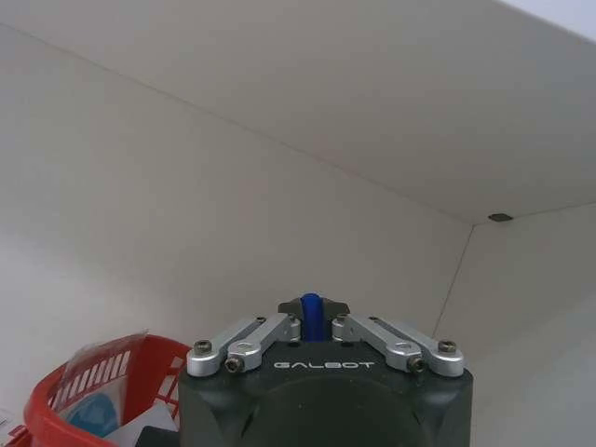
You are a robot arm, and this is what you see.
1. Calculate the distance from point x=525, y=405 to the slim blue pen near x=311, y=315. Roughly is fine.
14 cm.
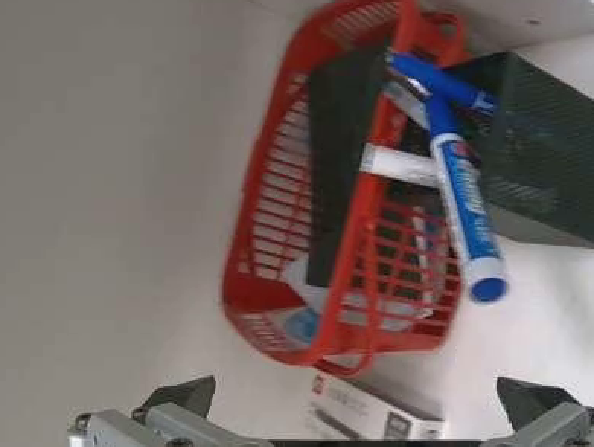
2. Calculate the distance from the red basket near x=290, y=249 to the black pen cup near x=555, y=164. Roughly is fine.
26 cm.
